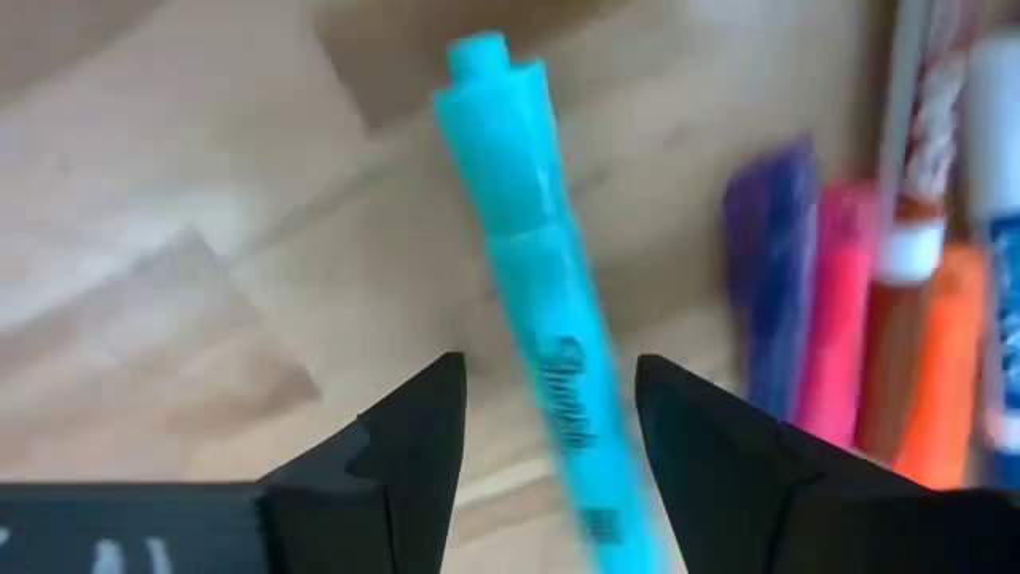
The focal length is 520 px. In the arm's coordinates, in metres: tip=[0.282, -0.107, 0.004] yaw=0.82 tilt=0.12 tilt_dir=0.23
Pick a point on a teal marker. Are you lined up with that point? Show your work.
Teal marker: pixel (534, 303)
Spot straight below the gripper: (560, 381)
Error right in the image ≈ -0.008 m
Error up in the image ≈ 0.024 m
Image right, in the arm's axes = (cos(yaw), sin(yaw)) = (cos(0.82), sin(0.82)) = (0.682, 0.731)
Image up, in the arm's axes = (-sin(yaw), cos(yaw)) = (-0.731, 0.682)
Move = error right × image right + error up × image up = -0.008 × (0.682, 0.731) + 0.024 × (-0.731, 0.682) = (-0.023, 0.011) m
Goal = tip + move = (0.282, -0.107) + (-0.023, 0.011) = (0.259, -0.096) m
Length of the move = √((-0.023)² + 0.011²) = 0.025 m
Lined up (within 0.02 m)? 0.025 ≥ 0.02, so no
